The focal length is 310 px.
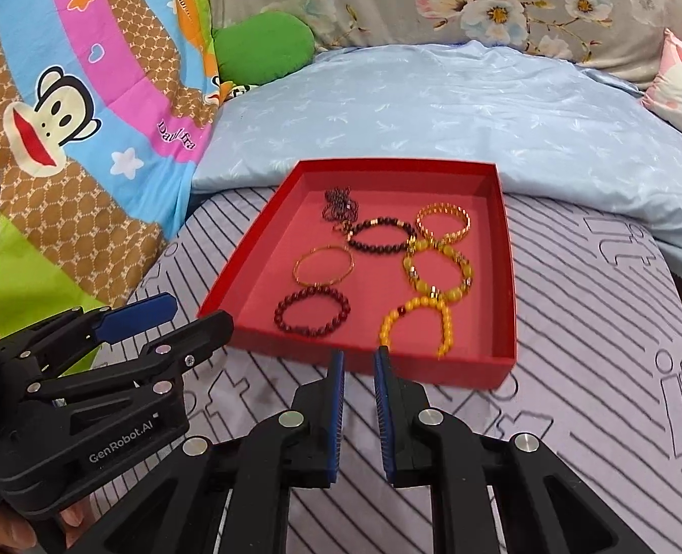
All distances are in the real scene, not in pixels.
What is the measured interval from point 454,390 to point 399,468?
0.534 ft

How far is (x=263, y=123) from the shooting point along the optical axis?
1.762ft

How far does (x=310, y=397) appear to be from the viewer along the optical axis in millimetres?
93

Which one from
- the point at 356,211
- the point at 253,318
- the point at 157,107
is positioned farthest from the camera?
the point at 157,107

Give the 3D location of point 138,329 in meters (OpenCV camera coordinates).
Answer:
(-0.122, 0.031, 0.158)

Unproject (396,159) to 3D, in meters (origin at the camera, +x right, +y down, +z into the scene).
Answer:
(0.063, -0.136, 0.338)

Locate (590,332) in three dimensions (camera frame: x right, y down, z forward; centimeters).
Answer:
(21.4, 4.7, 20.2)

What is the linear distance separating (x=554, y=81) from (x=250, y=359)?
908mm

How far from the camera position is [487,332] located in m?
0.228

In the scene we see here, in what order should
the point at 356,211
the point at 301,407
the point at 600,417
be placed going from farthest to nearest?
the point at 356,211 → the point at 600,417 → the point at 301,407

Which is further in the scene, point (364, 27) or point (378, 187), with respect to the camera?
point (364, 27)

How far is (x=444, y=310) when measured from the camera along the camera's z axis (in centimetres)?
24.5

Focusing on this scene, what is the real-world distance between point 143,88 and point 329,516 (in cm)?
73.0

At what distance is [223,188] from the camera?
453mm

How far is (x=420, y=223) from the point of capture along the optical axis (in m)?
0.327

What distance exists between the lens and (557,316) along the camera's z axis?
0.221 meters

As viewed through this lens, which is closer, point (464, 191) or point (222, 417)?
point (222, 417)

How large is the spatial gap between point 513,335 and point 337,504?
6.40 inches

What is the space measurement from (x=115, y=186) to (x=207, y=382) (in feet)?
1.203

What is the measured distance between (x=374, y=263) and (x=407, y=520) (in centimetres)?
22.7

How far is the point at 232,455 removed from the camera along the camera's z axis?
0.228ft

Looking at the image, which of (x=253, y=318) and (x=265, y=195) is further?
(x=265, y=195)

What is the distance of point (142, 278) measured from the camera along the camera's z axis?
15.34 inches
